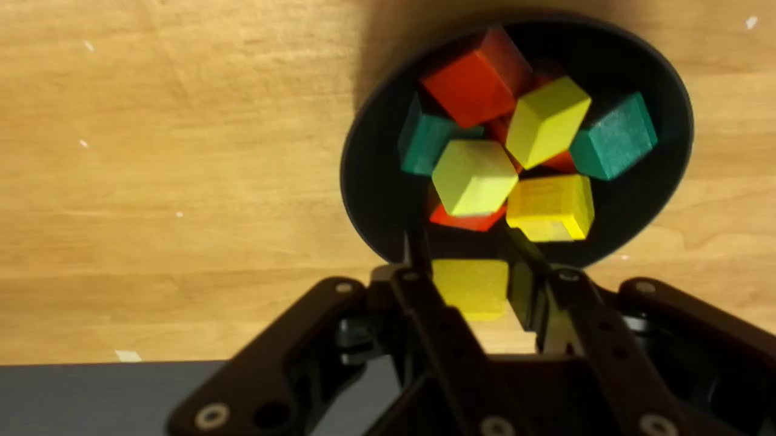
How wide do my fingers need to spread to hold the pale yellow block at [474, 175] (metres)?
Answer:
Around 0.047 metres.
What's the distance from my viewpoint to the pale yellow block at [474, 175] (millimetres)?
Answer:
Around 225 millimetres.
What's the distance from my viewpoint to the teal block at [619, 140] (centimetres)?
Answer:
Around 22.2 centimetres.
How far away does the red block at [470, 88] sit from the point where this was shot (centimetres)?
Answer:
Around 20.9 centimetres.
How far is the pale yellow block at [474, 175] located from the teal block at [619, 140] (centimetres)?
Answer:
Around 7.4 centimetres.
